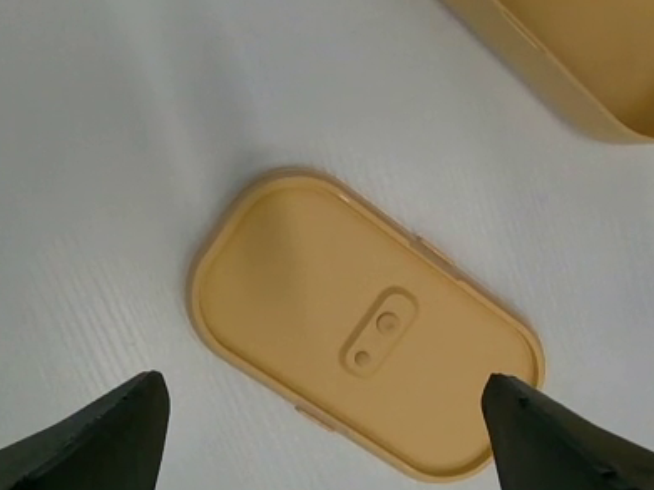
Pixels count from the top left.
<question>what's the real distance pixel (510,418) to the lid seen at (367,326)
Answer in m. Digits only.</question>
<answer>0.187</answer>
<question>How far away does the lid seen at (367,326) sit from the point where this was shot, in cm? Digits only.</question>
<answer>31.5</answer>
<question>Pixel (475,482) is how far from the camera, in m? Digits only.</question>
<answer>0.340</answer>
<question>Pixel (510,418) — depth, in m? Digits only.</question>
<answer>0.129</answer>
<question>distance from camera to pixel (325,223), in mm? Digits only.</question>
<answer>308</answer>
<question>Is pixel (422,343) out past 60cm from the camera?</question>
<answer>no</answer>
